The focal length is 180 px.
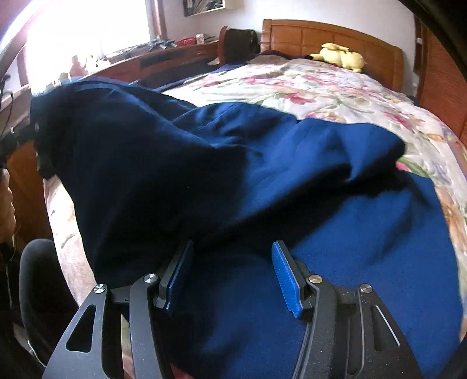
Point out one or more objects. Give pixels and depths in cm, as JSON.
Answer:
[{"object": "garment", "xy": [321, 233], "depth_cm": 13.2}]

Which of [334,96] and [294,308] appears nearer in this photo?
[294,308]

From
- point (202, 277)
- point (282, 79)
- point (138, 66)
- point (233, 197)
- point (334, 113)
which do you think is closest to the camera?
point (202, 277)

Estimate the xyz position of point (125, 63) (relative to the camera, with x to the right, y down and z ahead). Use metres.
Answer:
(-0.683, -0.850, 0.747)

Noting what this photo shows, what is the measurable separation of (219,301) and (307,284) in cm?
6.0

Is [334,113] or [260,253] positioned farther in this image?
[334,113]

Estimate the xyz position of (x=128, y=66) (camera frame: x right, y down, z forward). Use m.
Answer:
(-0.672, -0.842, 0.785)

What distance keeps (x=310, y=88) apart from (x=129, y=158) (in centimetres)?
64.5

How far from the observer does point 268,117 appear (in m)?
0.208

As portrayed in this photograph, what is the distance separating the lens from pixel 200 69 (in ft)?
4.476

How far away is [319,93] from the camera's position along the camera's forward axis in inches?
17.67

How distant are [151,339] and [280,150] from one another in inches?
7.12

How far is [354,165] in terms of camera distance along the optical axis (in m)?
0.153

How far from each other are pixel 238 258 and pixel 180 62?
1622 mm

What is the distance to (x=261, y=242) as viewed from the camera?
0.132 meters

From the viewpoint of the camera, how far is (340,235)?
0.420 ft

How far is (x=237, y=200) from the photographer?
14.1 cm

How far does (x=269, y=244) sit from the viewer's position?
130 millimetres
